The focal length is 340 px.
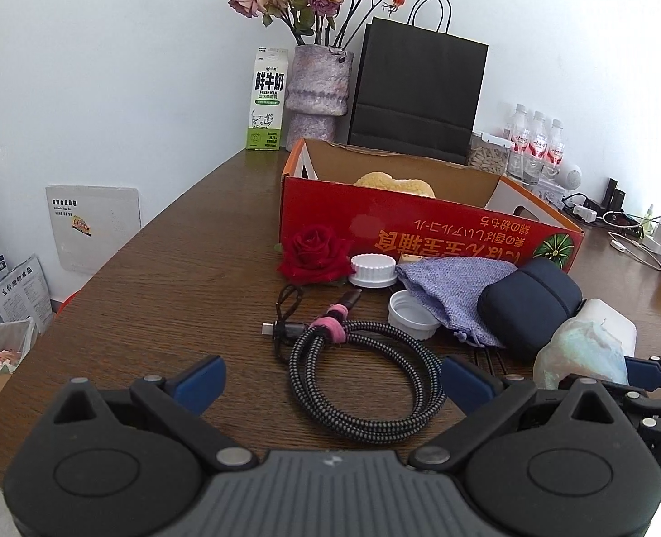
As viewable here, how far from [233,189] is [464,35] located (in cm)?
65.7

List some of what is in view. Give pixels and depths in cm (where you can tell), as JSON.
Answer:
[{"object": "red rose", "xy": [314, 254], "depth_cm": 25.3}, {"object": "coiled braided cable", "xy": [364, 379]}, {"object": "purple cloth pouch", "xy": [450, 288]}]

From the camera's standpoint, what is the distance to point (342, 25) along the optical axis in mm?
536

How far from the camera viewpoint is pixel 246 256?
0.295 metres

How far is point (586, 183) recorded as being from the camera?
76.7 centimetres

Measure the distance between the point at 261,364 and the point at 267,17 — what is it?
0.612m

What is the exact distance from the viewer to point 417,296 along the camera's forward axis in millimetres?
232

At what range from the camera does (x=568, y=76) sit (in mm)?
626

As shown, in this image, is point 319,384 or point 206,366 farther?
point 319,384

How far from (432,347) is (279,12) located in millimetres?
632

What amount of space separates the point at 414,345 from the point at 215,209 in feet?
0.926

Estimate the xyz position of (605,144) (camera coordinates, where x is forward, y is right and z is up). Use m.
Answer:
(0.702, 0.809, 0.371)

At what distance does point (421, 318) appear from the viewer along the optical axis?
23.5cm

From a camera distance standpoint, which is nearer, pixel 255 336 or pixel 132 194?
pixel 255 336

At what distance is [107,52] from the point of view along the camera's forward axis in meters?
0.637

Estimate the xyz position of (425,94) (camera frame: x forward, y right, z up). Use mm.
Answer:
(612, 194, 359)

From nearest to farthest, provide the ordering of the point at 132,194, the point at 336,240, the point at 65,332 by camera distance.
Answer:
the point at 65,332, the point at 336,240, the point at 132,194

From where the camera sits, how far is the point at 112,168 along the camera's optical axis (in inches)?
31.83
